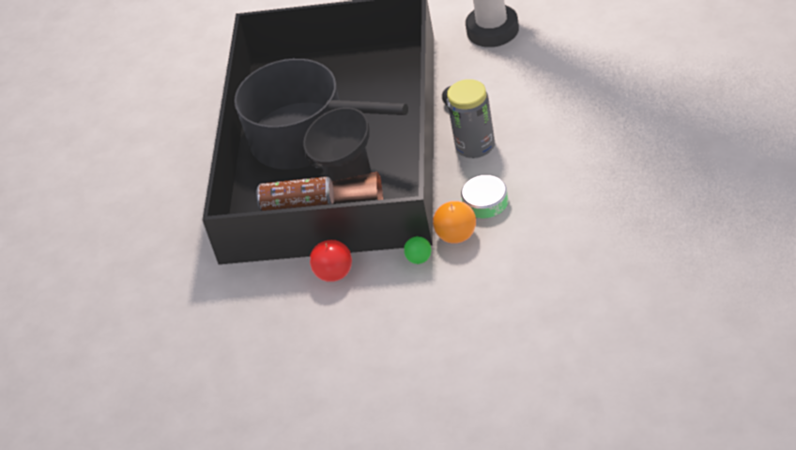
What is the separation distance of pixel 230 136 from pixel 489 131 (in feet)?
1.668

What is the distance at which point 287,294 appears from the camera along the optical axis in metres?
2.595

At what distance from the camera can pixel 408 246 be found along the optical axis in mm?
2571

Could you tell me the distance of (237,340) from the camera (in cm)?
253.8

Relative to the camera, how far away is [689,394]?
2310 mm

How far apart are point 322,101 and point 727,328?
97.7 centimetres

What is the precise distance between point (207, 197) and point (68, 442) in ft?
1.651

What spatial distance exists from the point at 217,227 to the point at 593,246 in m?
0.673

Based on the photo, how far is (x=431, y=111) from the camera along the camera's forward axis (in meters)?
2.829

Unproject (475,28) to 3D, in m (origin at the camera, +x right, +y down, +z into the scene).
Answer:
(0.160, -0.405, 2.985)

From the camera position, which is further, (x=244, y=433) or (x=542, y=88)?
(x=542, y=88)

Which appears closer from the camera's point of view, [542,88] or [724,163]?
[724,163]

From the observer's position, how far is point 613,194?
2643mm

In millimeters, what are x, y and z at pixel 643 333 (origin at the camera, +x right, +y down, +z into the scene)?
(409, 180, 2410)

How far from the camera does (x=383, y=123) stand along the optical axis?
2873 millimetres

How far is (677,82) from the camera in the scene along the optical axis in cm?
282.8

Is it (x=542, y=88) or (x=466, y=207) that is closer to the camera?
(x=466, y=207)

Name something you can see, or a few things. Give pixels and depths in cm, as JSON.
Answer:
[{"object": "pot", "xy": [292, 103], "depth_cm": 295.0}]
